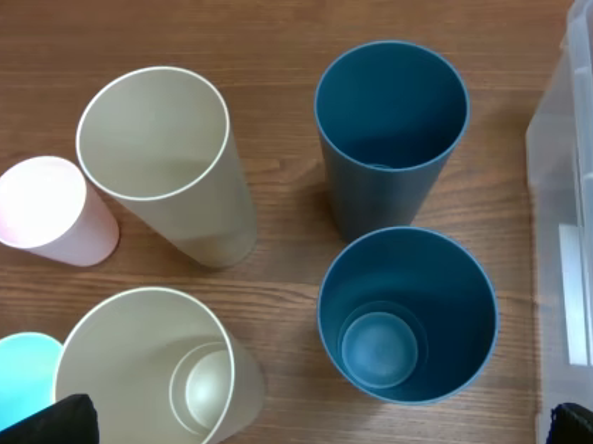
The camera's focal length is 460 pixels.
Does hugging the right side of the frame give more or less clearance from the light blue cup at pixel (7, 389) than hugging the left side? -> more
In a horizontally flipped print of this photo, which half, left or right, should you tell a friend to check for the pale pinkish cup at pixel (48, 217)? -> right
